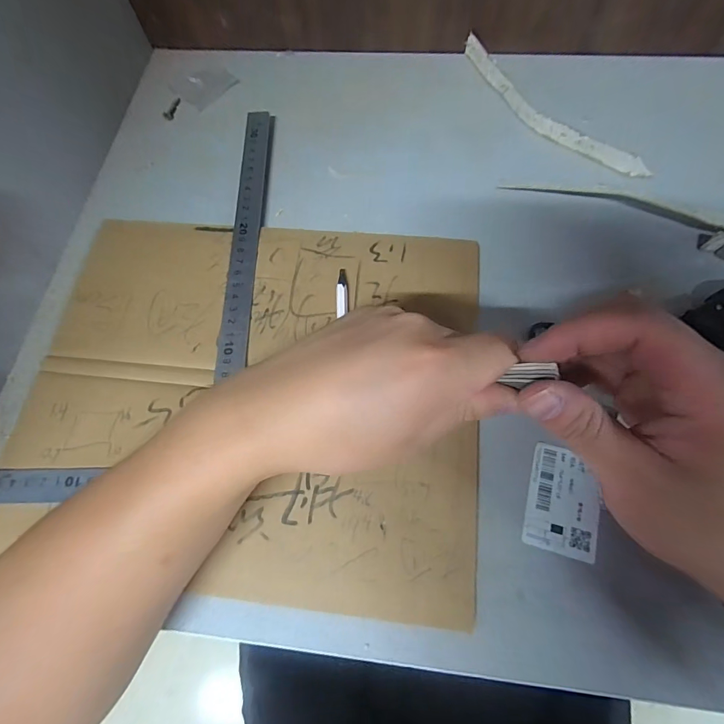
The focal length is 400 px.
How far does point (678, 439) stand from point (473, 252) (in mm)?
189

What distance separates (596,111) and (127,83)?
0.43m

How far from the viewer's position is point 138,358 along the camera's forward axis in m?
0.28

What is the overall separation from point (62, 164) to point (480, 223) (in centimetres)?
33.3

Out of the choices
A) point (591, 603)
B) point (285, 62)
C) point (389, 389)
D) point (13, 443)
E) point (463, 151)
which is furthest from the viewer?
point (285, 62)

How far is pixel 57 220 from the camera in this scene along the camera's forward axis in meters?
0.31

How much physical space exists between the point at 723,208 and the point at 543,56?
0.21 m

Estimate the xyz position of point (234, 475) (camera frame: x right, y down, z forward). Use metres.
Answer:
(-0.053, 0.047, 0.165)

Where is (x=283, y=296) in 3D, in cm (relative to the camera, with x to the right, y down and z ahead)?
(-5.7, -4.7, 28.8)

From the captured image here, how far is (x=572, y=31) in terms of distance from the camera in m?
0.35

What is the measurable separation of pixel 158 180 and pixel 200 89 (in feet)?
0.36

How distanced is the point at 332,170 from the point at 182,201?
0.418 feet

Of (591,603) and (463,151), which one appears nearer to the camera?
(591,603)

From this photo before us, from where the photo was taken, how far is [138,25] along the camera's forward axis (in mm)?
388

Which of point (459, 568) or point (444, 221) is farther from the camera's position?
point (444, 221)

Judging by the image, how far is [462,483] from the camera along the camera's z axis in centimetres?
23.6

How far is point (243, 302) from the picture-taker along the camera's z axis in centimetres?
28.7

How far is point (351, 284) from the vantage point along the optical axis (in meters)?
0.29

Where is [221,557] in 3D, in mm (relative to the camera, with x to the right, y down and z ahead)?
(-80, 112, 227)

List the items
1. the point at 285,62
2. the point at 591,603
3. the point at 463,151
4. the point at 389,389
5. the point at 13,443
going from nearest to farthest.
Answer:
the point at 389,389
the point at 591,603
the point at 13,443
the point at 463,151
the point at 285,62

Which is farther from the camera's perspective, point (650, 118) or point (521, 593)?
point (650, 118)

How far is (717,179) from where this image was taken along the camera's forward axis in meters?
0.32

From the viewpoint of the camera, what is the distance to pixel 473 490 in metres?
0.23
